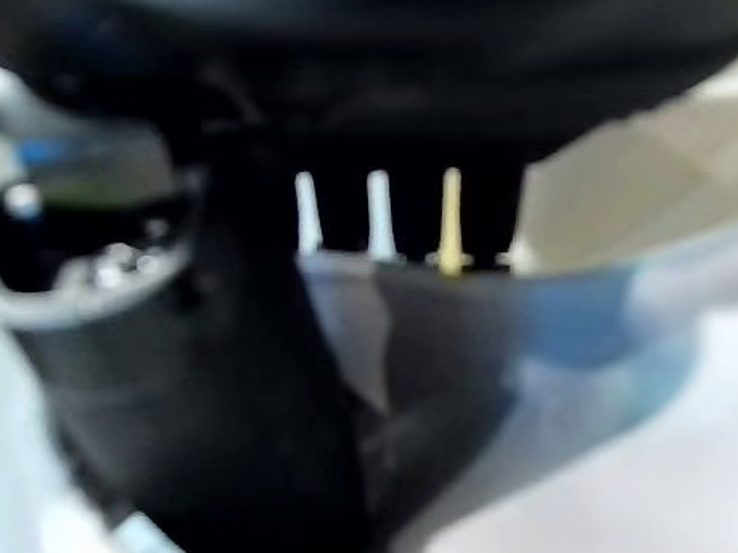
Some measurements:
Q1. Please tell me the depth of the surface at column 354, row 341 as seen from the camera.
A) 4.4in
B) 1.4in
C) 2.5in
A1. A)

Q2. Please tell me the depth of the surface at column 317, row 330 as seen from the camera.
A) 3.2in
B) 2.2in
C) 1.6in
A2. A)

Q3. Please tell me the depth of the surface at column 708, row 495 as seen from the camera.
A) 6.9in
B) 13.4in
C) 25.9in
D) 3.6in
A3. D)

